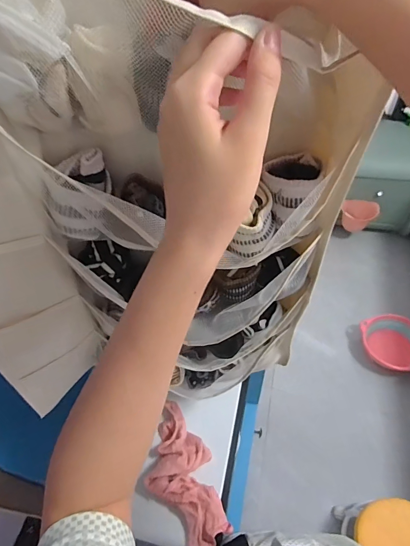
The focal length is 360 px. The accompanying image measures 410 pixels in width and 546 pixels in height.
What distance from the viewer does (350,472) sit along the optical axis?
4.378ft

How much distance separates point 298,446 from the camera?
4.601ft

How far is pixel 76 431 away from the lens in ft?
0.788

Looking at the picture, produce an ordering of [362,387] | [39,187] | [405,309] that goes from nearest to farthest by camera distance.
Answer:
1. [39,187]
2. [362,387]
3. [405,309]

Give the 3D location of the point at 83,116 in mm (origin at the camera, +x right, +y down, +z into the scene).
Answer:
(-94, -121, 280)

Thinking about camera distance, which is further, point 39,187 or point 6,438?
point 6,438

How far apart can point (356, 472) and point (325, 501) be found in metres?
0.161

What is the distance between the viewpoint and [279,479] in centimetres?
133.4

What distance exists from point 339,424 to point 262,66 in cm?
153.7

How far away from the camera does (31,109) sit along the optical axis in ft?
0.843

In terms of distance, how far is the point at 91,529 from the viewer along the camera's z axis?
220 mm

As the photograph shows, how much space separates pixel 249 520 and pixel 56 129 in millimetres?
1416

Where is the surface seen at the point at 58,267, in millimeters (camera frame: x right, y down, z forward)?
(-158, -5, 378)

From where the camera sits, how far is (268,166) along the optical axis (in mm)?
352

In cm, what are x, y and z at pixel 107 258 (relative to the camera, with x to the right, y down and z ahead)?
(-10.6, -1.5, 38.4)

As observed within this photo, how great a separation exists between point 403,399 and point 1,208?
5.318 feet

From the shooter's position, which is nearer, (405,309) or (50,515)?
(50,515)

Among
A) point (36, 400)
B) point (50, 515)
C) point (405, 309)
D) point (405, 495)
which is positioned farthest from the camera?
point (405, 309)

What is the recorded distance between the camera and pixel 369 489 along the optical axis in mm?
1295

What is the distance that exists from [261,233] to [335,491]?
4.454 feet

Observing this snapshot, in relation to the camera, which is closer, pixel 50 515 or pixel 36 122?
pixel 50 515

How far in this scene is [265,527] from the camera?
1.226 metres

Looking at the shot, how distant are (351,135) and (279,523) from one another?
55.36 inches
